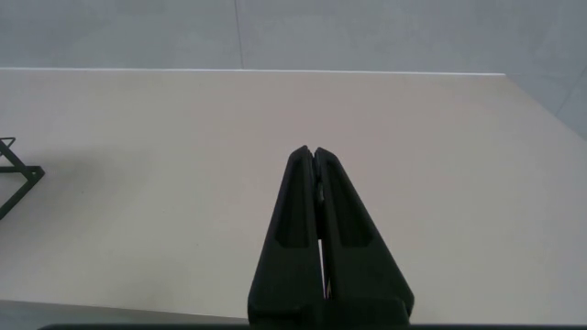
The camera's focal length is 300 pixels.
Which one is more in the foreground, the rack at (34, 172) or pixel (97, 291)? pixel (97, 291)
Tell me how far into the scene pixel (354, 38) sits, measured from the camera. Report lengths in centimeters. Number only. 68.6
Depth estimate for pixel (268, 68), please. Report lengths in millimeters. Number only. 735
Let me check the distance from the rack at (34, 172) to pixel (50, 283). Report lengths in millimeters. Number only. 219
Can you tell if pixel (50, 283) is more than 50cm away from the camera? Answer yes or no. no
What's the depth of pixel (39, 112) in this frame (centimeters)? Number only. 57.4
